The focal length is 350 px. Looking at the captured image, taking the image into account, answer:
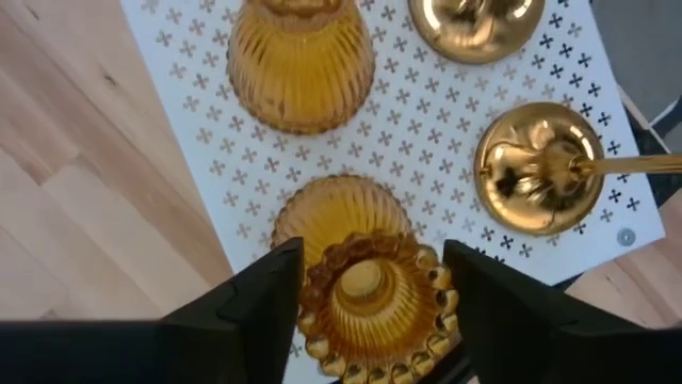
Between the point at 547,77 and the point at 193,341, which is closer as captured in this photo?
the point at 193,341

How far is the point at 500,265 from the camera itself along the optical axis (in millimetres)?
83

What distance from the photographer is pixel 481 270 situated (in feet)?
0.262

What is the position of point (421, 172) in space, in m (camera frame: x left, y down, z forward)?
(-0.040, -0.010, 0.170)

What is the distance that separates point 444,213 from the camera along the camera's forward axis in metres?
0.172

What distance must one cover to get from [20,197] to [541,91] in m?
0.370

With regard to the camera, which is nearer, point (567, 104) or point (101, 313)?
point (567, 104)

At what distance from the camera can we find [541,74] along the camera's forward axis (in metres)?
0.174

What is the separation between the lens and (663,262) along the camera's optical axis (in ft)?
1.084

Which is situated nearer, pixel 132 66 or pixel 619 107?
pixel 619 107

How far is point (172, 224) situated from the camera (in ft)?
0.903

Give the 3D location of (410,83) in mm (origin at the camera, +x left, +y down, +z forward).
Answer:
(-34, -53, 168)

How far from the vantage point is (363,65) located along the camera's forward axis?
0.146 m

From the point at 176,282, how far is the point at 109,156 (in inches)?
4.48

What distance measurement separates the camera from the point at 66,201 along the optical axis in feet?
0.886

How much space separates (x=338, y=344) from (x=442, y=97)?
0.413 feet

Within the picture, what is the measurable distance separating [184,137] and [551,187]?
173 millimetres

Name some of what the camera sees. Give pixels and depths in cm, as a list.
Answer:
- amber bulb holder (357, 283): 11.0 cm
- white stand (213, 160): 16.0 cm
